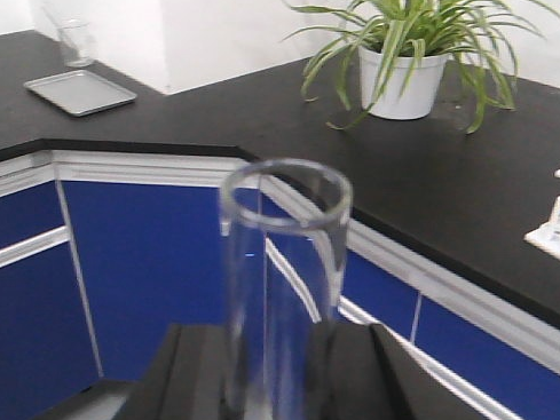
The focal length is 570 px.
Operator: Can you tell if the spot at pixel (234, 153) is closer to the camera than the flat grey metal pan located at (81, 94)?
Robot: Yes.
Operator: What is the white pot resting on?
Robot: The dark countertop
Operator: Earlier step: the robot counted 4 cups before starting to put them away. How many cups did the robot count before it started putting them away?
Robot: 4 cups
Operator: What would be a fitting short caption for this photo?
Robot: Gripper holding a clear cup in a kitchen
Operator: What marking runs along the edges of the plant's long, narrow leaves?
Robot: The green leaves have paler stripes running along them.
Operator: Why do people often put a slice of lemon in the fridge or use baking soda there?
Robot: They do it to help absorb or mask unpleasant smells.
